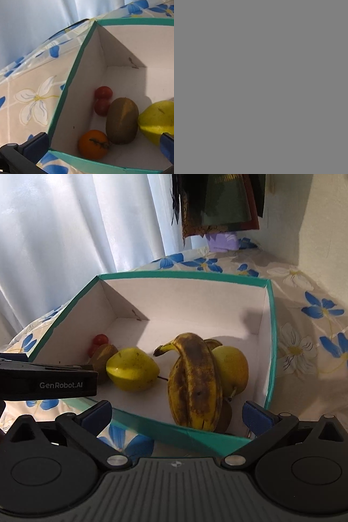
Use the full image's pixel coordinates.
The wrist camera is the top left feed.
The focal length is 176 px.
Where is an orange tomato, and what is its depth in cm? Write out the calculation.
Location: (93, 144)
Opposite edges: (78, 141), (108, 148)
Size in the image = sqrt((108 - 78)**2 + (148 - 141)**2) = 31 px
True size ~ 4.0 cm
Distance = focal length * true size / size in the image = 176 * 4.0 / 31 = 22.7 cm
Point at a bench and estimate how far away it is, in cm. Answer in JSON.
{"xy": [13, 101], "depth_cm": 34.3}
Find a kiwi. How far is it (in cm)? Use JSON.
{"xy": [122, 121], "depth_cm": 22.8}
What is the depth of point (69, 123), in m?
0.203
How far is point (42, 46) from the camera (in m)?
0.424
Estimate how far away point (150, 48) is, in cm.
28.5
